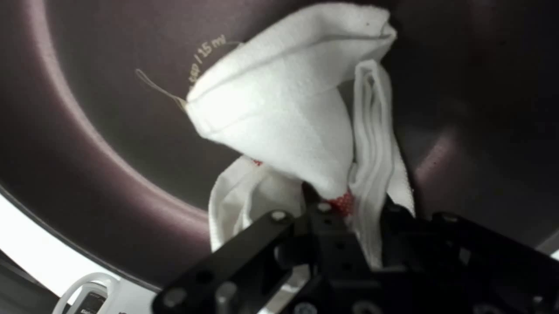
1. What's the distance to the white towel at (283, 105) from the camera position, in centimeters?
14.0 centimeters or so.
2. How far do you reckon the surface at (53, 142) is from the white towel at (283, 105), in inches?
Approximately 7.0 inches.
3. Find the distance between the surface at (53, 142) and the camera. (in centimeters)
Close to 22.0 centimeters.
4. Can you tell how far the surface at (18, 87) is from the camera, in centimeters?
Estimated at 20.0 centimeters.
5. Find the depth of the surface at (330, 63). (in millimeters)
Its depth is about 139 millimeters.
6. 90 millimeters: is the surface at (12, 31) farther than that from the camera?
Yep.
